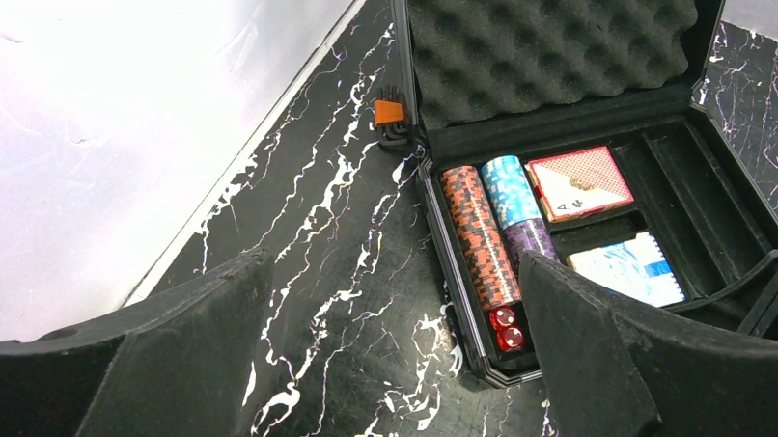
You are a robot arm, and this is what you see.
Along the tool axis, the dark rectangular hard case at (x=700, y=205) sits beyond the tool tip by 20.0 centimeters.
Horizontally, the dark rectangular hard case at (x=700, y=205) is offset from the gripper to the right.
